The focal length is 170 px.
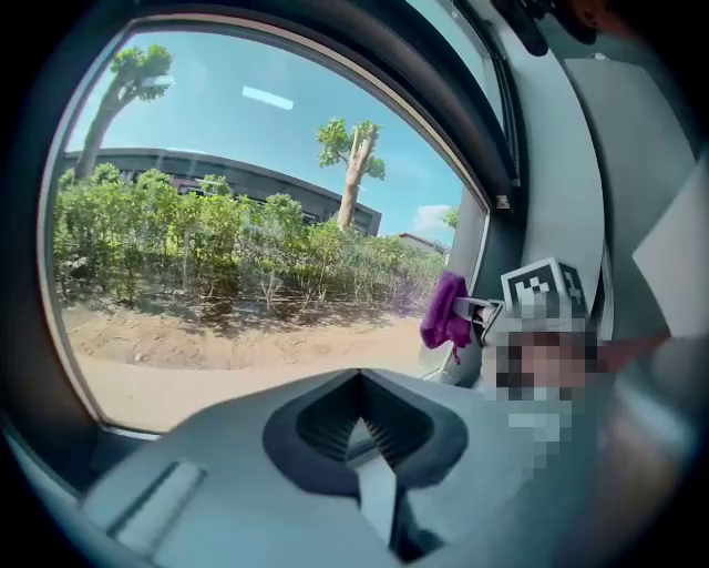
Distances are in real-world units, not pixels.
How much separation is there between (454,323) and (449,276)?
0.273 feet

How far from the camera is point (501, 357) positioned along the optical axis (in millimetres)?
168

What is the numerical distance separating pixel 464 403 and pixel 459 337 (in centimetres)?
25.1

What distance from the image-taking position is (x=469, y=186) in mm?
361

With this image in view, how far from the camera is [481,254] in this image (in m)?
0.45

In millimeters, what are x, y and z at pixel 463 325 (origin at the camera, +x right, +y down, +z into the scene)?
(186, 68, 259)

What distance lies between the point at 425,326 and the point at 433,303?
0.145 feet

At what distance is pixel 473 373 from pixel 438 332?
1.093 feet

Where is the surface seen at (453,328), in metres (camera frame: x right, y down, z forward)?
(0.171, 0.075, 0.267)

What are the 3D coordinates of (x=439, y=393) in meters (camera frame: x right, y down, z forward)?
(0.039, 0.050, 0.066)

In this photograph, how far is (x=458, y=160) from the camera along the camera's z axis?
0.922ft

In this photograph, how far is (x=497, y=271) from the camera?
418mm

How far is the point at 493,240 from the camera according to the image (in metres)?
0.42

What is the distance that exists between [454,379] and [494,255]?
16.38 inches

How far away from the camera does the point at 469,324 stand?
25.4 centimetres

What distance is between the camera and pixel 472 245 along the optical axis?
0.48 meters

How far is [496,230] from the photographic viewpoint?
41.1 centimetres
